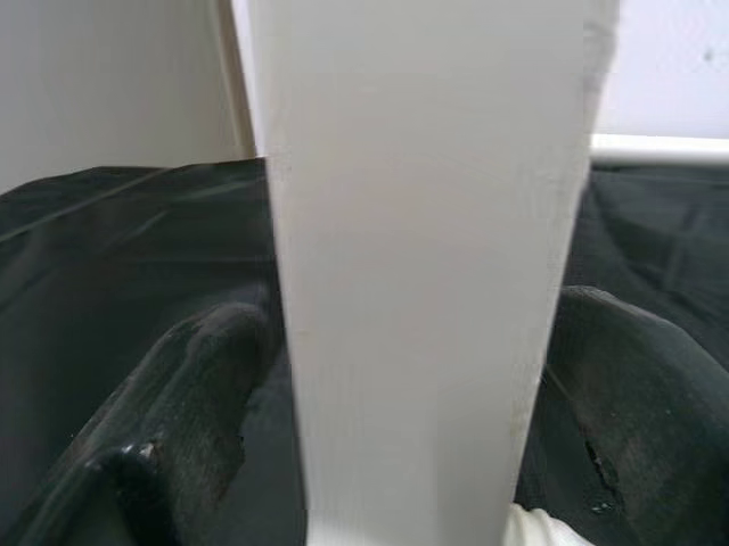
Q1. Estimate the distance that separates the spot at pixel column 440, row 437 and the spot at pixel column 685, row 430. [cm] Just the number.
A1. 3.4

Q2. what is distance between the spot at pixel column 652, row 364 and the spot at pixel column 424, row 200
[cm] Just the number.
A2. 4.0

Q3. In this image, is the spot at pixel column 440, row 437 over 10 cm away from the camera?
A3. no

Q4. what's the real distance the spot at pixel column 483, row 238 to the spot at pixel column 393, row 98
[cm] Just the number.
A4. 2.1

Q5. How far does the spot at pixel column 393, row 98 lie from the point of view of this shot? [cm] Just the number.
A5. 5.6

